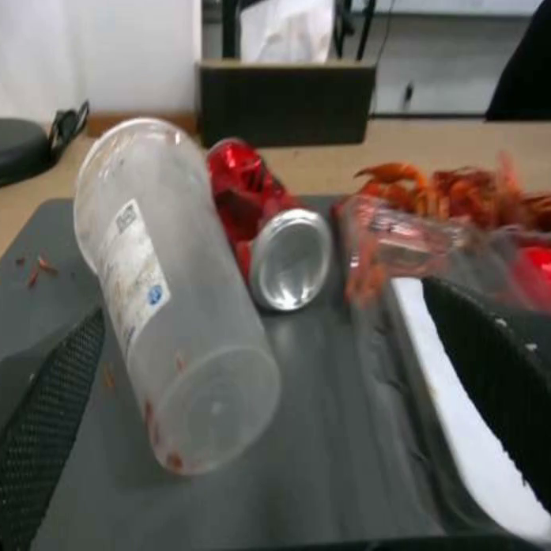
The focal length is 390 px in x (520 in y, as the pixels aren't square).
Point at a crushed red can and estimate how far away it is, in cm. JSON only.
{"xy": [281, 239], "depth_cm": 23.1}
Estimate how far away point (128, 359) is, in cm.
16.3
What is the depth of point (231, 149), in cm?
32.5
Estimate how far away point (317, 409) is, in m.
0.20
